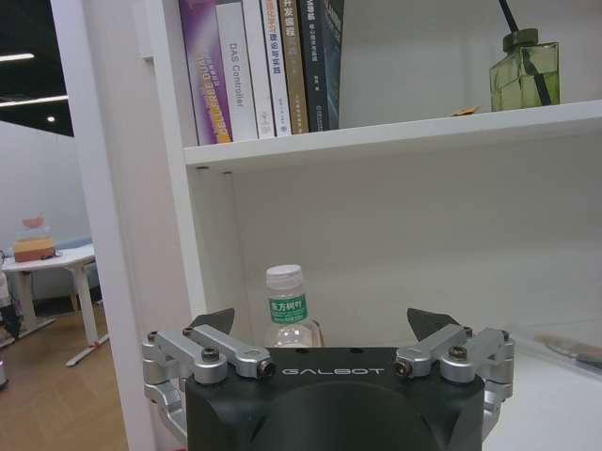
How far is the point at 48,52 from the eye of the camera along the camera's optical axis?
194.83 inches

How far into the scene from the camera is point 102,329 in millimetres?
3044

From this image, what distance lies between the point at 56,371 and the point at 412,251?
268.1 cm

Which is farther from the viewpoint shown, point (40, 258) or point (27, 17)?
point (27, 17)

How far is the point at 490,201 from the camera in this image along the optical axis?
637 mm

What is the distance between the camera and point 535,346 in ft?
1.862

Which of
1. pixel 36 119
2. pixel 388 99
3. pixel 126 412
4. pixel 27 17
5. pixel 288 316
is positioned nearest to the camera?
pixel 288 316

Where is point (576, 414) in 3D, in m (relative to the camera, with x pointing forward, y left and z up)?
(0.422, -0.314, -0.211)

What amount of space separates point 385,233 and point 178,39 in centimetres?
42.7

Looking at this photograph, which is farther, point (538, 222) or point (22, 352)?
point (22, 352)

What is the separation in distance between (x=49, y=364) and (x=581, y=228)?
121.54 inches

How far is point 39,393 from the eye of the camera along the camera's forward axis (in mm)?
2158

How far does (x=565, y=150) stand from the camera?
62.5 centimetres

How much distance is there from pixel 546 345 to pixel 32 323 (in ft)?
12.859

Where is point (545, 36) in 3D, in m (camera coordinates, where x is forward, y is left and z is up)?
(0.605, -0.401, 0.322)

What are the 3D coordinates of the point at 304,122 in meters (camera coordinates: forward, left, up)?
(0.442, -0.002, 0.129)

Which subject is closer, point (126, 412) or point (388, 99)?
point (388, 99)

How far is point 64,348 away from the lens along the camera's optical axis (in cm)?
280.6

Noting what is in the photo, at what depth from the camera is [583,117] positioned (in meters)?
0.387

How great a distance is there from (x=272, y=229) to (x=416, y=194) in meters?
0.255

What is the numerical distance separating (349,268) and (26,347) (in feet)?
10.917

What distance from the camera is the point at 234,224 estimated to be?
0.623 meters

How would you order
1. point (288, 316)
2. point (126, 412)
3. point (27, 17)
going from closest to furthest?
point (288, 316), point (126, 412), point (27, 17)
